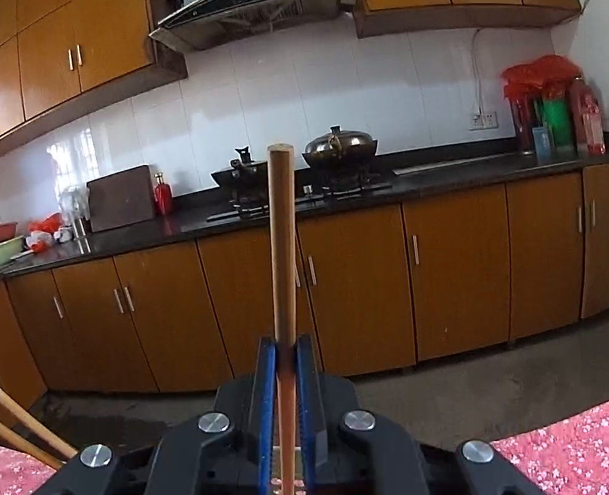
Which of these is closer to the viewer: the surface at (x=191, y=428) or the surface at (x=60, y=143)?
Closer: the surface at (x=191, y=428)
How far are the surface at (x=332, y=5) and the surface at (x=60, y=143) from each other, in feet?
5.8 ft or so.
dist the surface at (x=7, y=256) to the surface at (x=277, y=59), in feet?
The distance is about 6.4 ft.
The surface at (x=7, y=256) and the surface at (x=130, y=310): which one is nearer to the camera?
That would be the surface at (x=130, y=310).
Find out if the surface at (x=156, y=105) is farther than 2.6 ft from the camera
yes
